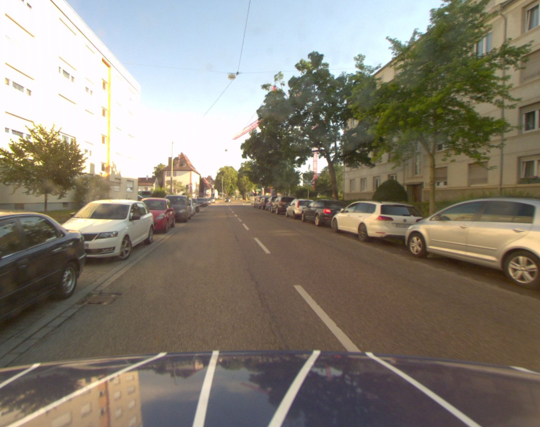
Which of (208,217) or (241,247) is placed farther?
(208,217)

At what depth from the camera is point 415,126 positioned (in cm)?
1483

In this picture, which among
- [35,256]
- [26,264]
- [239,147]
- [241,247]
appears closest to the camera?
[26,264]

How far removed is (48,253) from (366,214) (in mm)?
9722

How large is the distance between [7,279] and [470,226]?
8.13 m

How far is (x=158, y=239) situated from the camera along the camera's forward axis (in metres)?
11.2

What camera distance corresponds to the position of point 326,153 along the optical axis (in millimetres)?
31256

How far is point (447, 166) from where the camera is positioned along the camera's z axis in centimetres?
2708

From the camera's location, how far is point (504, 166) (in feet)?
72.4

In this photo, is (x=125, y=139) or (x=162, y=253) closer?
(x=162, y=253)

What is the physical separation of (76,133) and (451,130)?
24.4 meters

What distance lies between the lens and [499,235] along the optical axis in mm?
6349

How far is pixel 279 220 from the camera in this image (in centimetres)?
1885

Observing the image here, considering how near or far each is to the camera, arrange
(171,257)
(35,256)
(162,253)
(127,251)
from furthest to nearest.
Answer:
(162,253)
(171,257)
(127,251)
(35,256)

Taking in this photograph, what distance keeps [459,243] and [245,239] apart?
242 inches

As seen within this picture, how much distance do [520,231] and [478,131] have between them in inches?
444

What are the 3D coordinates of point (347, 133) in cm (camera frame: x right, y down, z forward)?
(682, -754, 2959)

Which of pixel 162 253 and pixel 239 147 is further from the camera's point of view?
pixel 239 147

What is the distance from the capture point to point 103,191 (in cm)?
2236

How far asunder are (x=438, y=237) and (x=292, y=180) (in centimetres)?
3736

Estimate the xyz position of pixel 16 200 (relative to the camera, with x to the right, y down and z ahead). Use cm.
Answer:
(-1509, -75, 1529)

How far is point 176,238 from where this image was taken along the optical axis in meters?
11.6

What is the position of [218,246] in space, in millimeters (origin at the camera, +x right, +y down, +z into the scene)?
(-1752, 1070, 9600)
